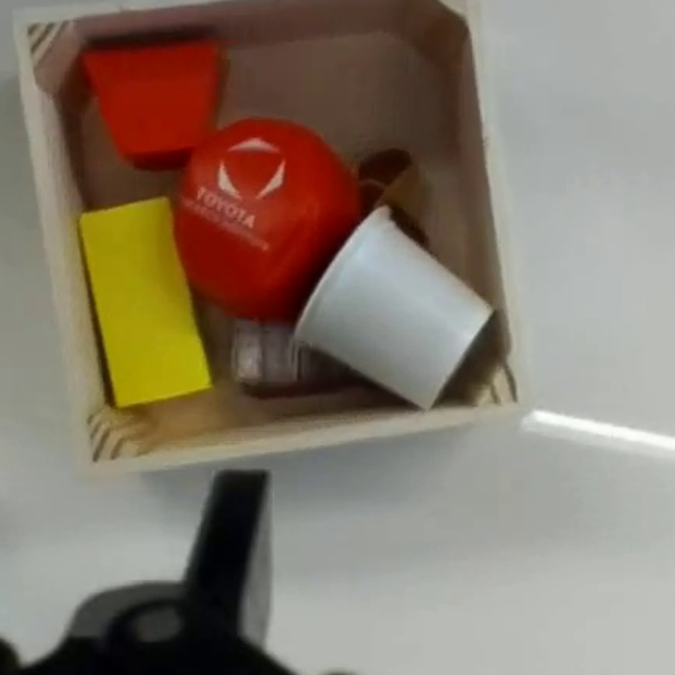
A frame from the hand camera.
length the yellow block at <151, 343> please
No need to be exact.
60 mm
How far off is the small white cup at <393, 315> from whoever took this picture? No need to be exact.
329 mm
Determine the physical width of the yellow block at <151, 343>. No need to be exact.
29 mm
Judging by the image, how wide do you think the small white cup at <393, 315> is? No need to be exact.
47 mm
